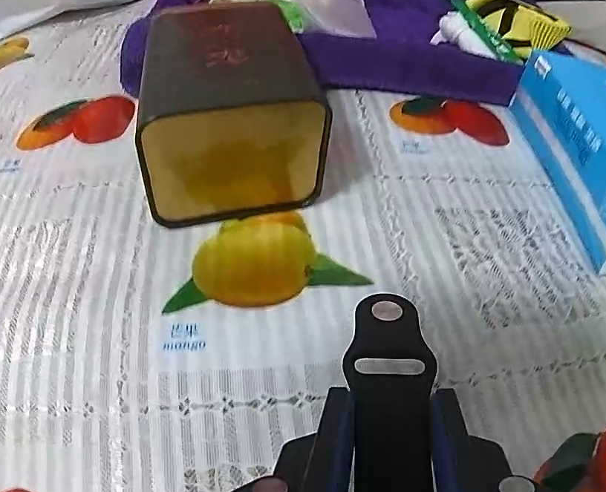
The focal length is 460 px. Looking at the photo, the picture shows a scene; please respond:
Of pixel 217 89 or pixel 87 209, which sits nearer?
pixel 217 89

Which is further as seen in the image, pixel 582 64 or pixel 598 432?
pixel 582 64

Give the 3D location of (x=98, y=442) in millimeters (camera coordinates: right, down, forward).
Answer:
(-77, 68, 143)

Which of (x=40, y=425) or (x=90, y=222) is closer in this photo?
(x=40, y=425)

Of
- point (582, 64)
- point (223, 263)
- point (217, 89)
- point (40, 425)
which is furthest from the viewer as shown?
point (582, 64)

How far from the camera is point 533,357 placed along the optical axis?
0.173m

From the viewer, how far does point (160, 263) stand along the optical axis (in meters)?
0.196

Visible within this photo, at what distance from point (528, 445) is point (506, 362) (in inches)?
1.47

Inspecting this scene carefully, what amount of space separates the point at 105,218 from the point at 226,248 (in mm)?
66

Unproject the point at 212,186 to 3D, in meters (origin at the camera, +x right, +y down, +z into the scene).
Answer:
(-0.041, -0.026, 0.199)

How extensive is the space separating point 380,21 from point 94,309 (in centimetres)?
33.9

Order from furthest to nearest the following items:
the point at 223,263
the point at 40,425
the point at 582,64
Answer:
the point at 582,64, the point at 223,263, the point at 40,425

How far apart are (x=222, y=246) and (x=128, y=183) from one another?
6.9 centimetres

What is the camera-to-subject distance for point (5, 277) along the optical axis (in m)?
0.187

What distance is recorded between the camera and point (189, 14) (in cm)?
22.8

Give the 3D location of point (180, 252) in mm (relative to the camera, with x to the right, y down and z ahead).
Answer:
(-55, 2, 202)

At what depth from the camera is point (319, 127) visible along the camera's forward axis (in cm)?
18.9

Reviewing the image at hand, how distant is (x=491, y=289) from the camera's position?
197mm

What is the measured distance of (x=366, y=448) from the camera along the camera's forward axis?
0.370 feet

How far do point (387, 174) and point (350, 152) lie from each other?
0.083 ft

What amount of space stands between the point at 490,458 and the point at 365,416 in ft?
0.143

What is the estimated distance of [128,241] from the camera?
0.669 ft

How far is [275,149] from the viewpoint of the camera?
0.628ft
